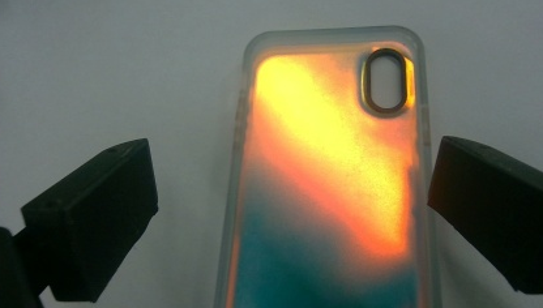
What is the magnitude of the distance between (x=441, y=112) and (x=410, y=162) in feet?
0.082

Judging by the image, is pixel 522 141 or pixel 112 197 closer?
pixel 112 197

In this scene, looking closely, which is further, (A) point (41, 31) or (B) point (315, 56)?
(A) point (41, 31)

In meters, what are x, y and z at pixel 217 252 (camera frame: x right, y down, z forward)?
(-0.021, 0.039, 0.112)

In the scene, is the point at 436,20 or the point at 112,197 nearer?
the point at 112,197

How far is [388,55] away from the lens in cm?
12.5

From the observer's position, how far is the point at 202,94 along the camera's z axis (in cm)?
13.4

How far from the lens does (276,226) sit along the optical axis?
11.1 centimetres

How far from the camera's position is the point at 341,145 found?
0.116 metres

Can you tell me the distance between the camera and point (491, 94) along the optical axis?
113mm

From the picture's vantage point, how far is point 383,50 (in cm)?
12.5

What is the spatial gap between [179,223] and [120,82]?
80 mm

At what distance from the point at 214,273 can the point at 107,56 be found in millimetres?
125

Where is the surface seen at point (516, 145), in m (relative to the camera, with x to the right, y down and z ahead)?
(0.092, -0.003, 0.105)

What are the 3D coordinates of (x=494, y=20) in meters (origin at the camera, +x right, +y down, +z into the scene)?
(0.097, -0.058, 0.122)

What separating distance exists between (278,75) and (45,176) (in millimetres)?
121

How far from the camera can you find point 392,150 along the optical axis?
0.112 meters

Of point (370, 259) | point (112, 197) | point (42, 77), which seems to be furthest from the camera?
point (42, 77)

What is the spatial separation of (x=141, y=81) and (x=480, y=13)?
0.161 m

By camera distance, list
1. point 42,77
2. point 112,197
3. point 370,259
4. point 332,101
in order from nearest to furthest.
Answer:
1. point 112,197
2. point 370,259
3. point 332,101
4. point 42,77

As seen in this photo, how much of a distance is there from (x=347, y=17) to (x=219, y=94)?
7.1 centimetres

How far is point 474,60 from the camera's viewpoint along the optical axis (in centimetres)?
11.8

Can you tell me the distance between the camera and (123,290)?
0.113 metres
